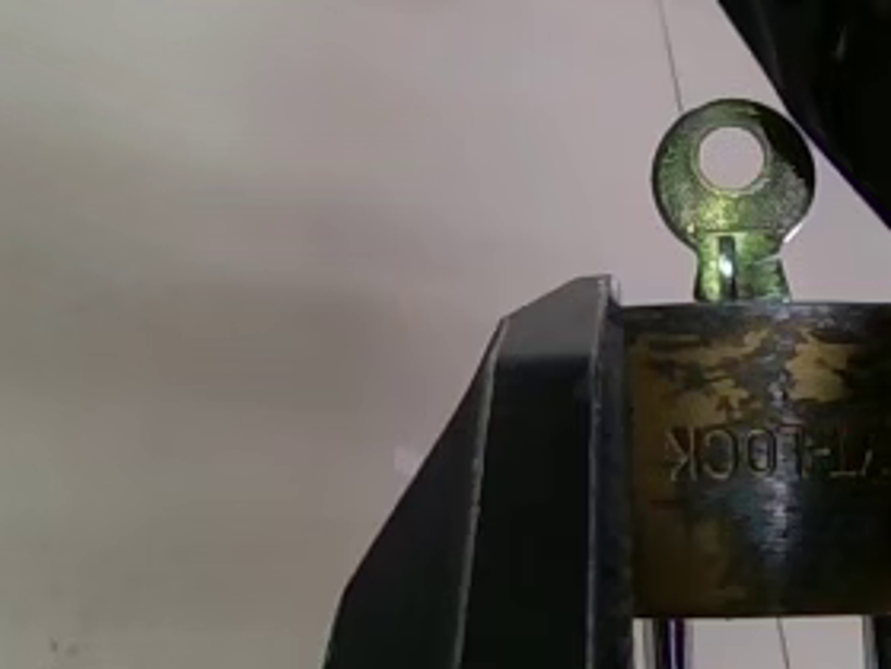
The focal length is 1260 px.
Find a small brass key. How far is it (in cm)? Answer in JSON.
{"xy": [733, 192], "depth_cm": 10.5}
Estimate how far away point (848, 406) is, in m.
0.095
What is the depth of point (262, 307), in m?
0.234
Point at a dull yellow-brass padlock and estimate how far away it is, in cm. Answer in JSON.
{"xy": [765, 463], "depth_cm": 9.5}
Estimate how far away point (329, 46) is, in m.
0.285
